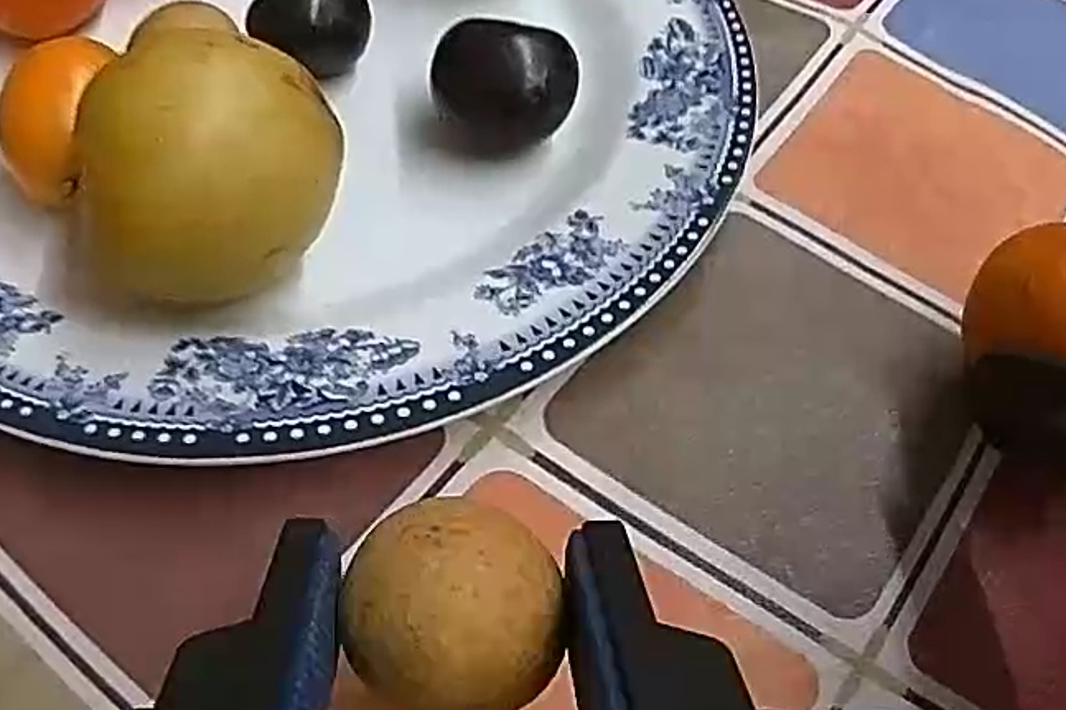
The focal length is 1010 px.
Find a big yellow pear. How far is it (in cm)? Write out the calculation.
Position in the image: (210, 173)
Opposite edges: (114, 293), (279, 55)
Size in pixels = sqrt((279 - 114)**2 + (293 - 55)**2) = 290 px
Physical size ~ 5.0 cm
Depth = focal length * physical size / size in pixels = 1010 * 5.0 / 290 = 17.4 cm
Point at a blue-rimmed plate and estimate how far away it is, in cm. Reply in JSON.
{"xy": [638, 264], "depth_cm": 18.0}
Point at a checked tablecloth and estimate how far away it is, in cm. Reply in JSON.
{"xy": [992, 149], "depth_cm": 21.7}
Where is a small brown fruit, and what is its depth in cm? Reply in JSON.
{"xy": [452, 613], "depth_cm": 10.9}
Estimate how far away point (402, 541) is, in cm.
11.5
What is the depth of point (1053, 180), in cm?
21.1
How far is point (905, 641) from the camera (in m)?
0.147
